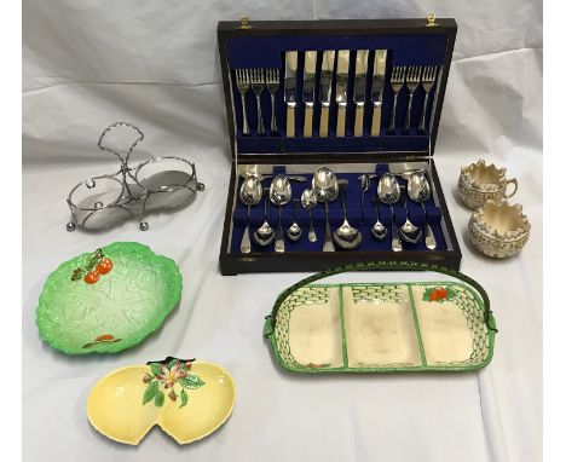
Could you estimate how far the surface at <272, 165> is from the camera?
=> 1.585 metres
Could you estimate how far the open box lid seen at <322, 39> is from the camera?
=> 1.441 metres
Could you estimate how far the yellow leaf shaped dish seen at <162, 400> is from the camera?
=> 1.267 metres
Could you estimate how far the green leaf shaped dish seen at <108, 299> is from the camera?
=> 1.397 metres
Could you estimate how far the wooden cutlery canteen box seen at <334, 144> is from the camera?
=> 1.575 metres
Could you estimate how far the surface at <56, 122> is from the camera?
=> 1.613 metres
